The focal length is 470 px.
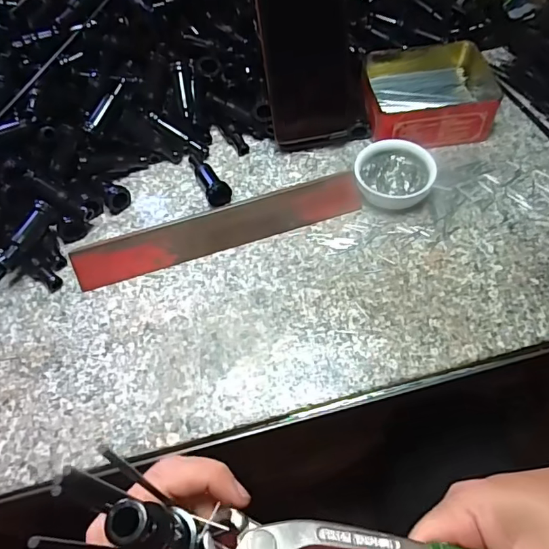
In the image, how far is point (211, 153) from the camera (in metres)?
0.497

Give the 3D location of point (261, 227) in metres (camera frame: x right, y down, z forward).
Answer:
(-0.011, -0.042, 0.424)

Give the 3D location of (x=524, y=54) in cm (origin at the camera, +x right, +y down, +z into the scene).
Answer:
(28.1, -24.7, 53.1)

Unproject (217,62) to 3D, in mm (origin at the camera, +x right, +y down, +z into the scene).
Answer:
(-56, -208, 466)

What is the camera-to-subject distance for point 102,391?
36.5cm

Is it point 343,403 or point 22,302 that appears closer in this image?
point 343,403

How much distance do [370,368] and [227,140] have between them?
28.8cm

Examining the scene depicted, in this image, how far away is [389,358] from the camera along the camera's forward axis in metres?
0.363

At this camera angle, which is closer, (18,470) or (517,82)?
(18,470)

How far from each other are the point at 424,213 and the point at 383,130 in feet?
0.305

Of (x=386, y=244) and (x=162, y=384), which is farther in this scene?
(x=386, y=244)

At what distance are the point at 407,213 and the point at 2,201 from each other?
0.367 meters

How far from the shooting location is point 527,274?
39.5cm

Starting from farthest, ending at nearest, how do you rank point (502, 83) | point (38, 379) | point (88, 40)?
point (502, 83), point (88, 40), point (38, 379)

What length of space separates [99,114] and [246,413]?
1.019 ft

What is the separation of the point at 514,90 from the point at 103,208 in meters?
0.453

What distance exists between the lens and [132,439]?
0.343 meters

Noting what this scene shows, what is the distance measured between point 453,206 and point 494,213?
36 millimetres

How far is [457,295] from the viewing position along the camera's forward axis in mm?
388

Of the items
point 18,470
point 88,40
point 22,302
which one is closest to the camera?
point 18,470

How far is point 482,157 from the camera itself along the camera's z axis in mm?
469

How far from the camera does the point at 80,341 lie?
0.388m

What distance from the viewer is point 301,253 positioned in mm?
422
